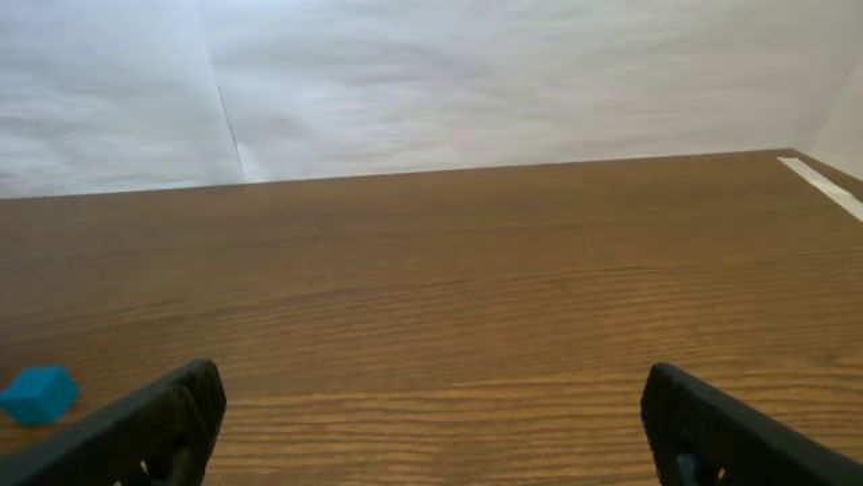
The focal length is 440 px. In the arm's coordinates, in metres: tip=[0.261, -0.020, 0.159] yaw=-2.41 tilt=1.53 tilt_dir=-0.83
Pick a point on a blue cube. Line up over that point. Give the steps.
Blue cube: pixel (38, 393)
Going straight down, the gripper lands: below the picture
Error right in the picture ~ -0.270 m
Error up in the picture ~ 0.126 m
Picture right, in the arm's axes = (cos(yaw), sin(yaw)) = (cos(-2.41), sin(-2.41)) = (-0.744, -0.668)
Picture up, in the arm's axes = (-sin(yaw), cos(yaw)) = (0.668, -0.744)
Move = error right * picture right + error up * picture up = -0.270 * (-0.744, -0.668) + 0.126 * (0.668, -0.744) = (0.285, 0.087) m
Target = tip + move = (0.261, -0.020) + (0.285, 0.087) = (0.546, 0.067) m
Length of the move = sqrt(0.285**2 + 0.087**2) = 0.298 m
Lined up before moving (within 0.02 m)? 0.298 >= 0.02, so no
